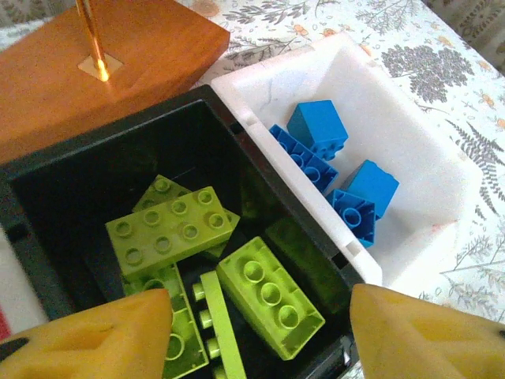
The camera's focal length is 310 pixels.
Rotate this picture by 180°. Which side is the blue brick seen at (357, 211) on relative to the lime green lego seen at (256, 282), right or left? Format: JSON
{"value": "left"}
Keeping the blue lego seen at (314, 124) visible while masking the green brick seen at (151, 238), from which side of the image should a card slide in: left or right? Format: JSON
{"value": "left"}
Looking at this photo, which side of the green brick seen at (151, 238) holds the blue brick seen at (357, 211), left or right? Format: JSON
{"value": "right"}
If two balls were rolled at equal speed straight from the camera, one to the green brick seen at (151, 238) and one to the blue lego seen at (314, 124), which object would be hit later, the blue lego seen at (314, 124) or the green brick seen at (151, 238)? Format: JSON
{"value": "the blue lego"}
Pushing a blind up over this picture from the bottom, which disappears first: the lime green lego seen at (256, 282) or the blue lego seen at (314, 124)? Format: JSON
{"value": "the lime green lego"}
